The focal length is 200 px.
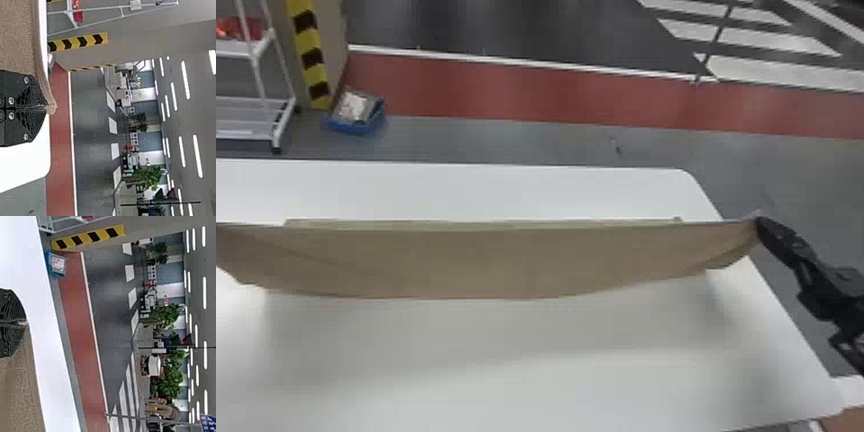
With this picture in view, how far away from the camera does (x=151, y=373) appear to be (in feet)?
25.101

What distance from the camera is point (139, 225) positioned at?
1.820 meters

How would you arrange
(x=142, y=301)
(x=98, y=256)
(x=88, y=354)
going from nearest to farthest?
(x=88, y=354) → (x=98, y=256) → (x=142, y=301)

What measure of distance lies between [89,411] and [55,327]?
2.701 meters

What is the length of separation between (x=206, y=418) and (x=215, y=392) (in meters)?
4.916

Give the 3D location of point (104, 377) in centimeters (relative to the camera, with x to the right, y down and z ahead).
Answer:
(-6.8, 102.0, 373.1)

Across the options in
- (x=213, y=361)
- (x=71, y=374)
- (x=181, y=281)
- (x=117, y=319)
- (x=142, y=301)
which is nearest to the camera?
(x=71, y=374)

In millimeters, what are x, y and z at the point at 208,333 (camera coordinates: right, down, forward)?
(3879, 366, 7944)

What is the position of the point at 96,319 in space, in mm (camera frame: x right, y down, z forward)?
(-210, -90, 3501)

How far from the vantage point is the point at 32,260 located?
0.501 metres

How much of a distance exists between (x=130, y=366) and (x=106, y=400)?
245.5cm

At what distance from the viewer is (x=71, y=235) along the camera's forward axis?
1.974 metres

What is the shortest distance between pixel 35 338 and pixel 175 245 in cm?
1385.0

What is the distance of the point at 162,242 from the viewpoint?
1286.6cm

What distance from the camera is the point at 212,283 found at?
6.759m

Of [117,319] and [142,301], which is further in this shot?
[142,301]

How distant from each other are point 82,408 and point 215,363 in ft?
19.430

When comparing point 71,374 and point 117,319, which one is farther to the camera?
point 117,319

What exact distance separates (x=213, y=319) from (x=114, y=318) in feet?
13.485

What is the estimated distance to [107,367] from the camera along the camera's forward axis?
393.7 centimetres

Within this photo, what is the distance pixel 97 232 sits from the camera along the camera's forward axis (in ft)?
6.273

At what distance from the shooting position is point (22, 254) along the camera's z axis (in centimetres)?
46.3

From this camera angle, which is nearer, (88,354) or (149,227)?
(149,227)
